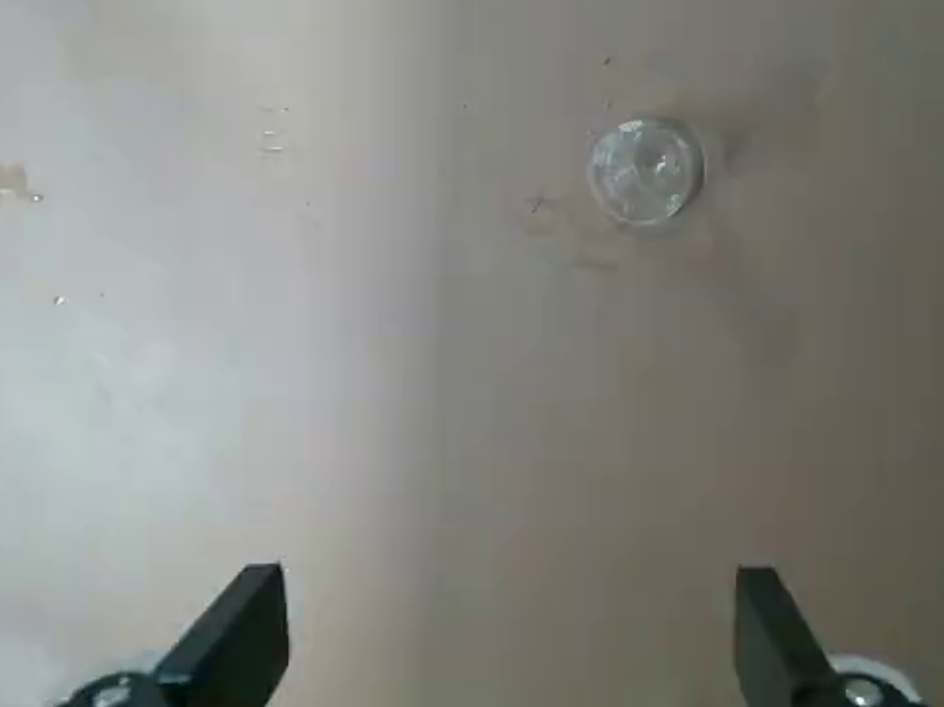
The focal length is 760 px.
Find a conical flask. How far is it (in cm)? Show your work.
Location: (648, 173)
Edge pixels: (587, 172), (703, 172)
Span in pixels = 703 - 587 = 116 px
True span ≈ 9.6 cm
Distance = focal length · true span / span in pixels = 760 · 9.6 / 116 = 62.9 cm
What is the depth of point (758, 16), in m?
0.616
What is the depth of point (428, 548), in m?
0.665
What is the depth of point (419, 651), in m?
0.675
